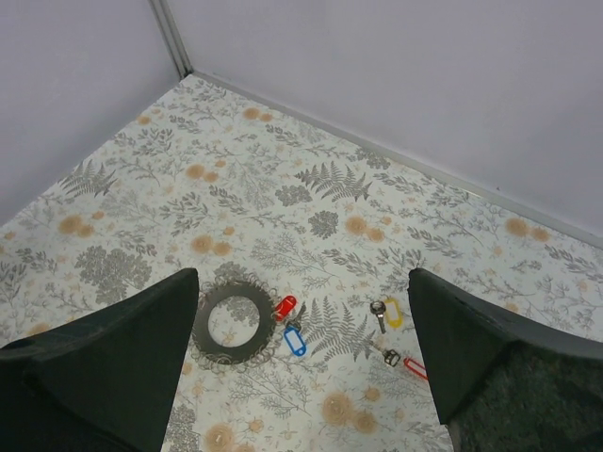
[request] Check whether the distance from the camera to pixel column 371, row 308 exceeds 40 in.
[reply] nope
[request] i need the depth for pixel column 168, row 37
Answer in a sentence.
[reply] The depth of pixel column 168, row 37 is 35.5 in.
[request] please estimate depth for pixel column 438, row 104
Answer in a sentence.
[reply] The estimated depth of pixel column 438, row 104 from the camera is 25.3 in.
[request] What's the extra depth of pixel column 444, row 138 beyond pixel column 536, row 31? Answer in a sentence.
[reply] Taking pixel column 536, row 31 as the reference, pixel column 444, row 138 is farther away by 8.3 in.
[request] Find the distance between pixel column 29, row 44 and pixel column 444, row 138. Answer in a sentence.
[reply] The distance of pixel column 29, row 44 from pixel column 444, row 138 is about 31.3 in.
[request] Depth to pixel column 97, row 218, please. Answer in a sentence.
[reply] The range from the camera to pixel column 97, row 218 is 28.7 in.
